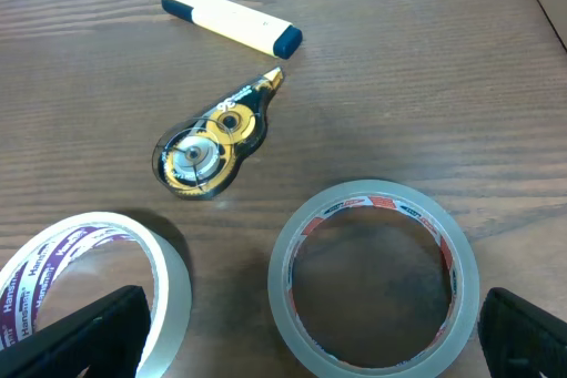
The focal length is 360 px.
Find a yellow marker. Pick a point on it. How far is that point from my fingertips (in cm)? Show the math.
Where the fingertips would meet: pixel (307, 306), depth ≈ 9.5 cm
Yellow marker: pixel (253, 28), depth ≈ 24.3 cm
Ahead = object depth − fingertip depth = 24.3 − 9.5 = 14.8 cm
Right of the fingertips ≈ -3.8 cm
Down from the fingertips ≈ -13.6 cm
Straight-line distance = √(ahead² + right² + down²) = √(14.8² + (-3.8)² + (-13.6)²) = 20.5 cm
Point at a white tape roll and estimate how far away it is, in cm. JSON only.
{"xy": [366, 193], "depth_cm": 18.0}
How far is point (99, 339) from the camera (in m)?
0.07
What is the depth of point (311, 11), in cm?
26.1
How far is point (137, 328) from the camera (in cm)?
9.1
